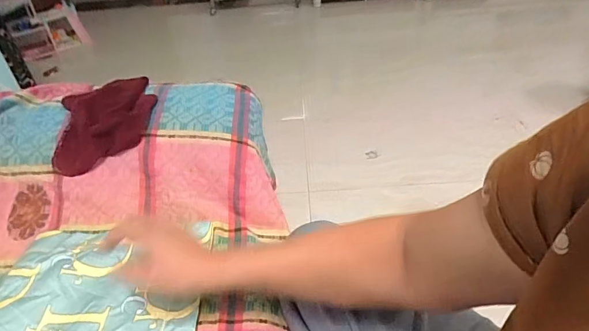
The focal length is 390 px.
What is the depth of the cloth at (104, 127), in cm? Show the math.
Opposite edges: (146, 77), (55, 172)
Actual span ≈ 23.6 cm
Apparent span = √((146 − 55)² + (172 − 77)²) = 132 px
Distance from the camera = focal length × actual span ÷ apparent span = 390 × 23.6 ÷ 132 = 69.7 cm
